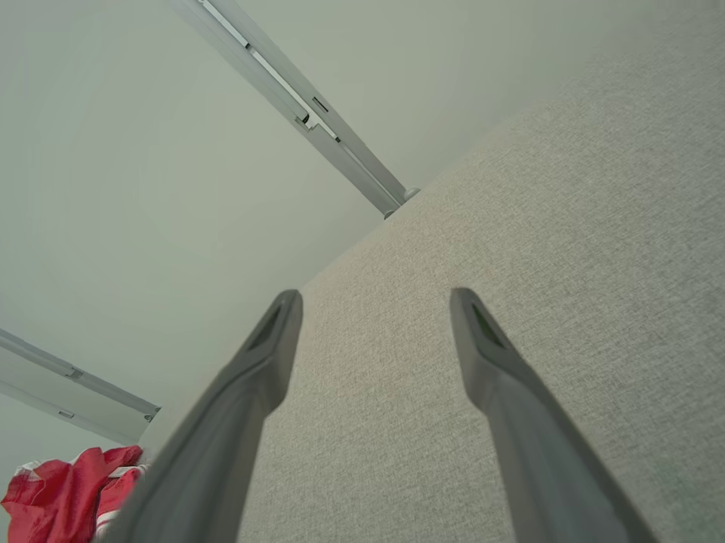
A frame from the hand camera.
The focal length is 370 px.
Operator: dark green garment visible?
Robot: no
Operator: Point (x=581, y=304): less than 8.8 centimetres from camera?
Robot: no
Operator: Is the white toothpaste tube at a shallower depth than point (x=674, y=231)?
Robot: no white toothpaste tube in view
Operator: Where in the image can you see the garment?
Robot: (x=67, y=483)
Operator: Work out how far point (x=49, y=230) is from the camera's viewpoint. A rough figure will do. Spell it out.
Robot: eighty-one centimetres
